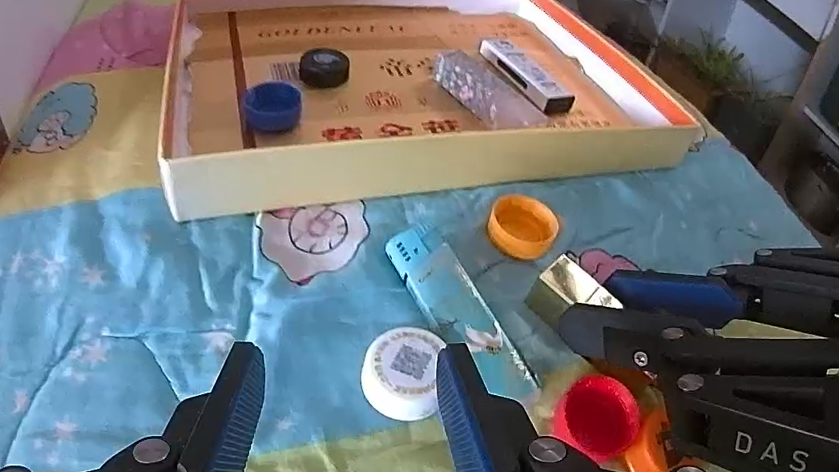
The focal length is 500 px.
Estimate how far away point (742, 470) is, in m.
0.073
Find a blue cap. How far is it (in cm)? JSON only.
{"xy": [273, 104], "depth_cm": 24.9}
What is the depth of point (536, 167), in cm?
23.3
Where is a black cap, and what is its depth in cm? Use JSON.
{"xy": [324, 68], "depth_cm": 27.3}
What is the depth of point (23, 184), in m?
0.211
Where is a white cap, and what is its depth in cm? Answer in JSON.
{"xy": [399, 370], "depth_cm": 15.1}
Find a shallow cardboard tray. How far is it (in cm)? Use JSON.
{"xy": [418, 179], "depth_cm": 21.9}
